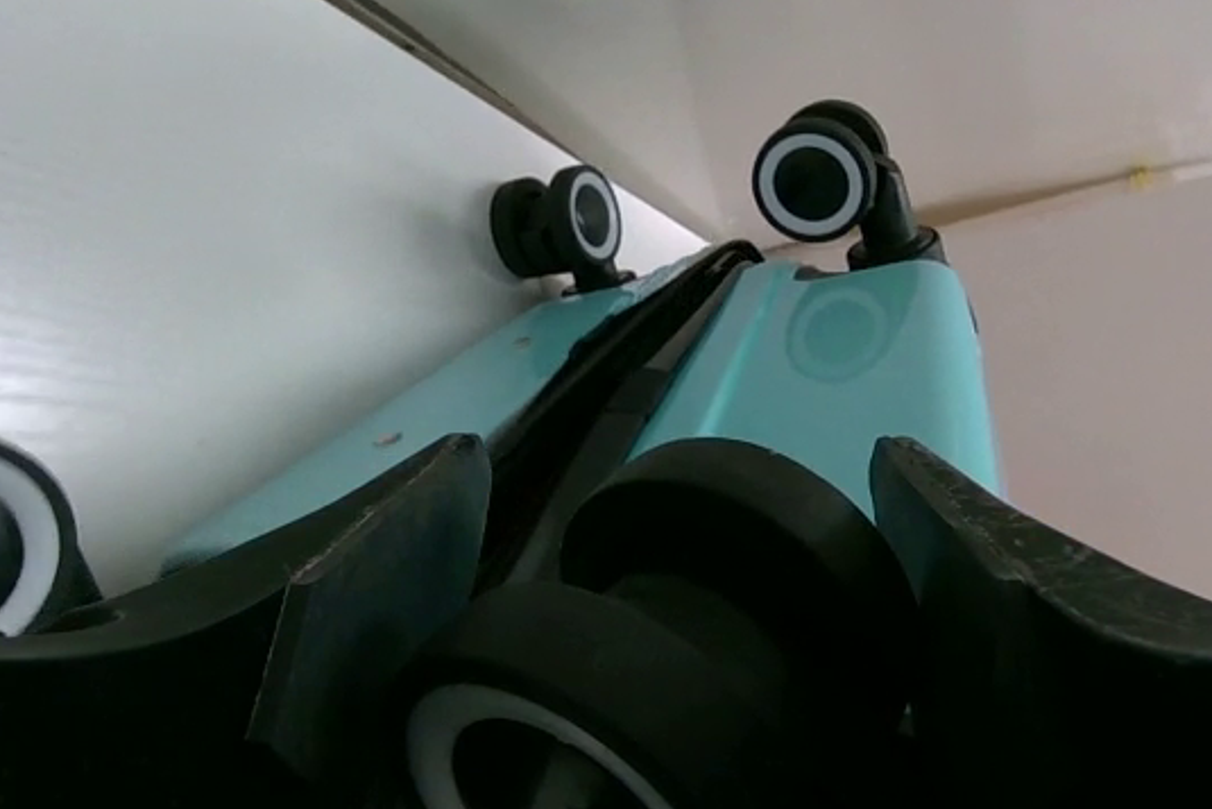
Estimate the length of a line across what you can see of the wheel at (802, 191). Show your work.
Physical span: about 5.2 cm
Opposite edges: (771, 223), (857, 136)
Apparent span = sqrt((857 - 771)^2 + (223 - 136)^2) = 122 px
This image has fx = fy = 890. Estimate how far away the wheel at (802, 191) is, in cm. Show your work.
Distance = focal length * physical span / apparent span = 890 * 5.2 / 122 = 37.9 cm
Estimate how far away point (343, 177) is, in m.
0.368
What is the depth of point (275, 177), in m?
0.334
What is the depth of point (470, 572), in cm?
13.4
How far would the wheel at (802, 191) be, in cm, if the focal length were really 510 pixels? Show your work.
Distance = focal length * physical span / apparent span = 510 * 5.2 / 122 = 21.7 cm
